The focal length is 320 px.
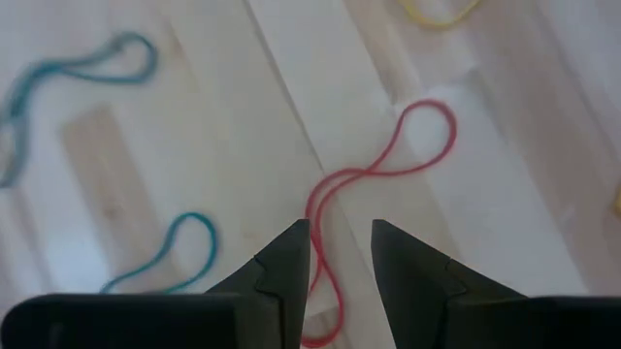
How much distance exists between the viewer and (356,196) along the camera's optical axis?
158 millimetres

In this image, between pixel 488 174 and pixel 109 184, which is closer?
pixel 488 174

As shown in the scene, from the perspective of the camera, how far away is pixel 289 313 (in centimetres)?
6.7

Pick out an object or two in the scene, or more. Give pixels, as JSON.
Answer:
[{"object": "red band", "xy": [426, 145]}]

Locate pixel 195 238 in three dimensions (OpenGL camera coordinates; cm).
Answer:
(-6.3, -3.3, -17.0)

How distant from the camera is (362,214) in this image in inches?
6.21

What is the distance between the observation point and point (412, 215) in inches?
6.08

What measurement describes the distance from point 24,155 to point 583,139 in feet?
0.976

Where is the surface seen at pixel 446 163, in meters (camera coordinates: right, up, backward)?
(0.065, 0.007, -0.152)

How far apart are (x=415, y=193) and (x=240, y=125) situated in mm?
96

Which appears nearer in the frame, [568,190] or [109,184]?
[568,190]

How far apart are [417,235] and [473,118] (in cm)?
6.2

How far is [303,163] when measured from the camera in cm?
16.2

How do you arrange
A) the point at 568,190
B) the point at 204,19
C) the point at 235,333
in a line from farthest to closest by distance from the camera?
the point at 204,19
the point at 568,190
the point at 235,333

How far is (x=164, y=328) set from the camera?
0.120 ft

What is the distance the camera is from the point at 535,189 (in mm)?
147

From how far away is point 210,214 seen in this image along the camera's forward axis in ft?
0.554

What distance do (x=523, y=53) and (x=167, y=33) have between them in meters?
0.182
